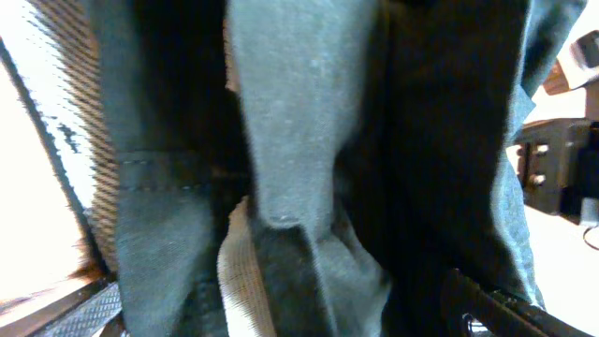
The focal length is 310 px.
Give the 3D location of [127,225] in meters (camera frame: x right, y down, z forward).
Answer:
(-0.043, 0.014, 0.075)

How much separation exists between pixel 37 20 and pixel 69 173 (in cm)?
4.0

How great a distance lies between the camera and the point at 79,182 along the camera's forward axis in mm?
85

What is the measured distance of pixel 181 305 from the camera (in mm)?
87

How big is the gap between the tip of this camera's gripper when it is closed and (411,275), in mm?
44

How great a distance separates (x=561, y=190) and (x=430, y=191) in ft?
0.556

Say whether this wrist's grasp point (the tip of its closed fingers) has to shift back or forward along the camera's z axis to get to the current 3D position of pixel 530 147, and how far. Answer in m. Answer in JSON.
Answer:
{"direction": "forward", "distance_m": 0.123}

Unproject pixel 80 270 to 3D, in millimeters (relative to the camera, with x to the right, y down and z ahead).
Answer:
(-63, 29, 86)

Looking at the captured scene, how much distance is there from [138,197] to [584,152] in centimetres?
25.8

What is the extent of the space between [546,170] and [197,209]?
235mm

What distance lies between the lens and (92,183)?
0.087m

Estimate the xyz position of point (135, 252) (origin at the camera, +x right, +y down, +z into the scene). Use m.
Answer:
(-0.042, 0.021, 0.076)

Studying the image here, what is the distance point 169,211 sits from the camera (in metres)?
0.080

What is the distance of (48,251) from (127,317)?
1.09 inches

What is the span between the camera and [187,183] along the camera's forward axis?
0.084 metres

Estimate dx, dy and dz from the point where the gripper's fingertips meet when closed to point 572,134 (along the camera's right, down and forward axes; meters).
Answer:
(0.180, -0.057, 0.103)

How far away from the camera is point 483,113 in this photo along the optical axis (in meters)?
0.079

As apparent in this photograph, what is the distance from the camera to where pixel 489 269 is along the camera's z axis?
0.081 metres

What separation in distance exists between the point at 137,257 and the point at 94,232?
2.3cm

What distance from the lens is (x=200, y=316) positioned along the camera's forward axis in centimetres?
9.0

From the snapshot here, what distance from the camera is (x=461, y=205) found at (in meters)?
0.087

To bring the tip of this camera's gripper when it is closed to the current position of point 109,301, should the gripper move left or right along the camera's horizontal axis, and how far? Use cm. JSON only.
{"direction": "left", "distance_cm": 4.6}
